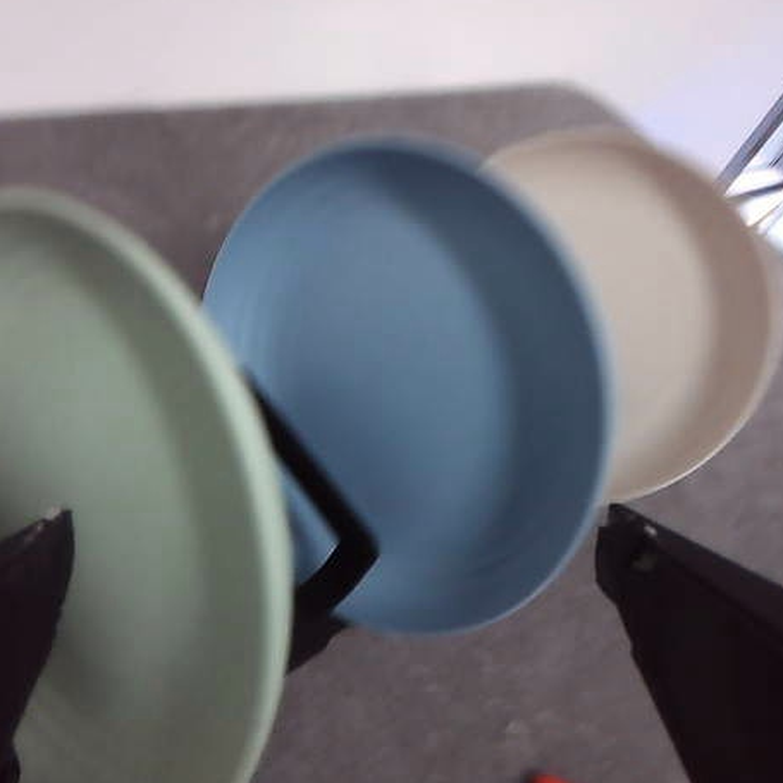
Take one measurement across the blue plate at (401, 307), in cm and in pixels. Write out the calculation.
Real size ≈ 19.3 cm
Edge pixels: (331, 150), (525, 600)
Apparent size = √((525 - 331)² + (600 - 150)²) = 490 px
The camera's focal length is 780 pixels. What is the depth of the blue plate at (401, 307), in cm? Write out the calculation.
Distance from the camera = focal length × real size / apparent size = 780 × 19.3 / 490 = 30.7 cm
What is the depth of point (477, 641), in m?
0.384
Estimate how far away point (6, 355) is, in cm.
24.9
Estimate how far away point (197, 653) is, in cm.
21.1
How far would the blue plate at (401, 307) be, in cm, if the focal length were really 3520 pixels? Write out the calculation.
Distance from the camera = focal length × real size / apparent size = 3520 × 19.3 / 490 = 138.6 cm
